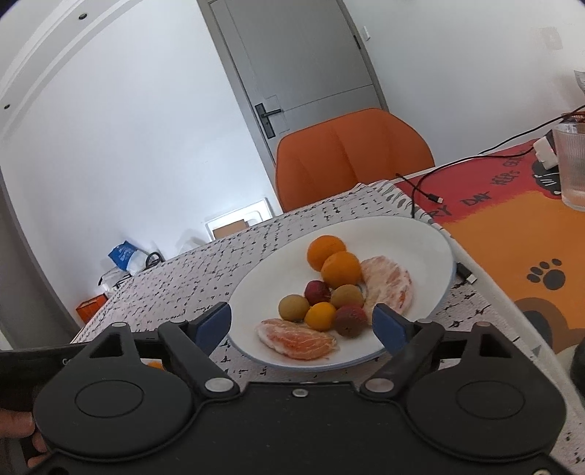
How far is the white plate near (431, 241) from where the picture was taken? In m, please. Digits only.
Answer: 0.218
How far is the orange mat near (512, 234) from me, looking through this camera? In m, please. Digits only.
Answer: 0.231
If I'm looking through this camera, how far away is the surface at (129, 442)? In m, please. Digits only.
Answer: 0.032
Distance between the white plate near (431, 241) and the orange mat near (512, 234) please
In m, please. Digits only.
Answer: 0.118
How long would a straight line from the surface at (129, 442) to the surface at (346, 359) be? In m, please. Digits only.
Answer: 0.128
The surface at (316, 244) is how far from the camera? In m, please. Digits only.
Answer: 0.281
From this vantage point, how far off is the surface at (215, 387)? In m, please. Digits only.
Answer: 0.055
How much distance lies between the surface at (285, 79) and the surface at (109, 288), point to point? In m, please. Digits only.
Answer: 2.006
